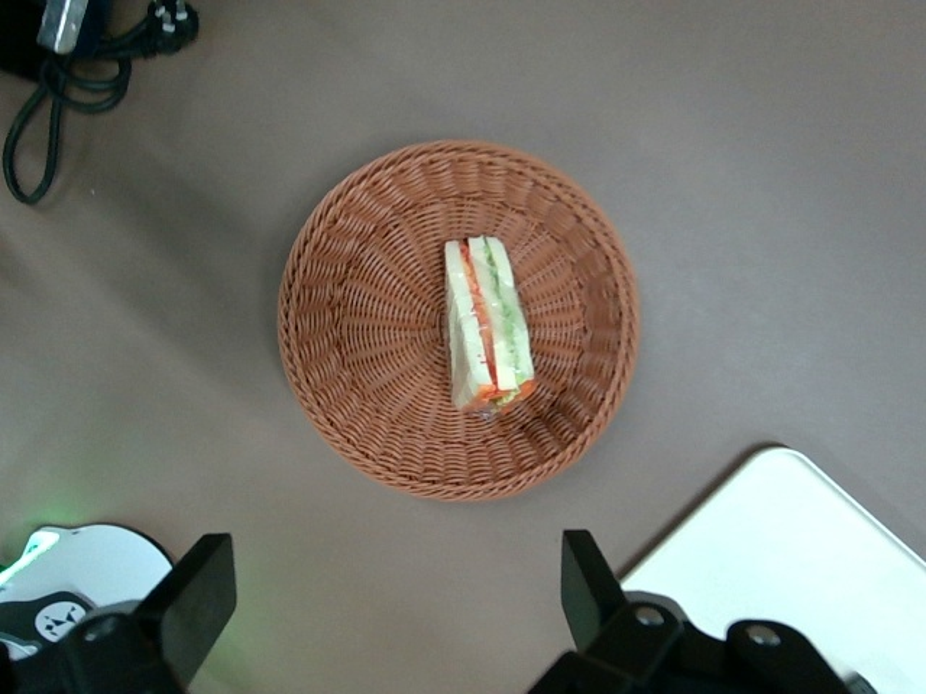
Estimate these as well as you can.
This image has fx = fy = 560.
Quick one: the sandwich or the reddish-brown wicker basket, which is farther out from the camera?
The reddish-brown wicker basket
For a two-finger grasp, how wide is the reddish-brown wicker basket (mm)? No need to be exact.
About 291 millimeters
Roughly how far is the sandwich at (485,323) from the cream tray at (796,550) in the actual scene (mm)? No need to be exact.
About 380 millimeters
